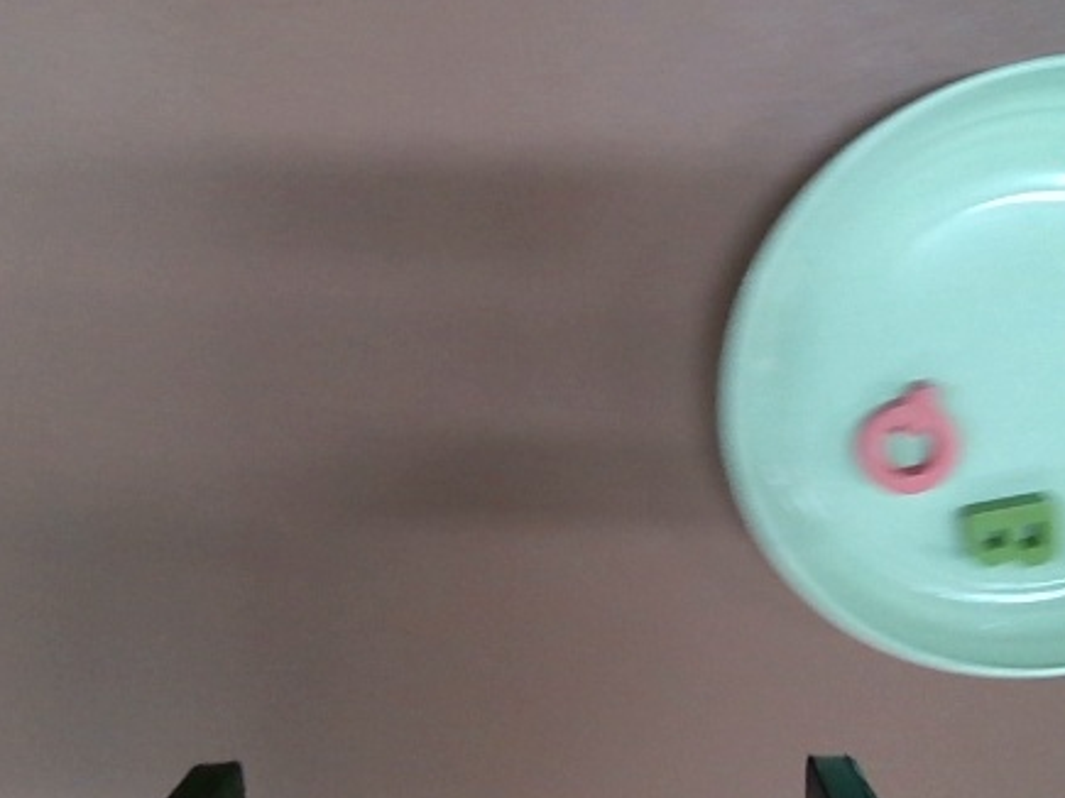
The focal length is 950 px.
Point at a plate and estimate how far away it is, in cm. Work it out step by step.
Location: (1049, 160)
Edges: (1041, 59), (1041, 676)
Span in pixels = 676 − 59 = 617 px
Physical span ≈ 19.7 cm
Depth = focal length × physical span ÷ span in pixels = 950 × 19.7 ÷ 617 = 30.3 cm
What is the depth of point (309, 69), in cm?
30.5
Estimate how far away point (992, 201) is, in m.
0.291
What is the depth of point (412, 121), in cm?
30.7
